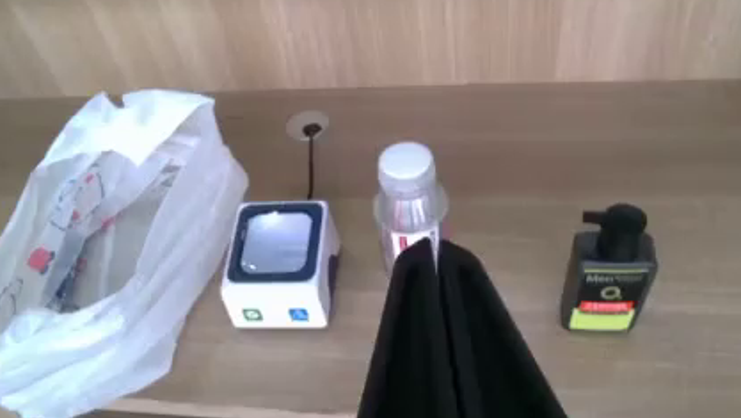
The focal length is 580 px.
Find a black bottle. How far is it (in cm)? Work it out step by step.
Position in the image: (605, 276)
Edges: (570, 261), (654, 278)
Size in pixels = sqrt((654 - 570)^2 + (278 - 261)^2) = 86 px
Real size ≈ 6.5 cm
Depth = focal length * real size / size in pixels = 580 * 6.5 / 86 = 43.8 cm
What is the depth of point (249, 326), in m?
0.565
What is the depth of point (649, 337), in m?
0.528
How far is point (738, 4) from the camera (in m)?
0.650
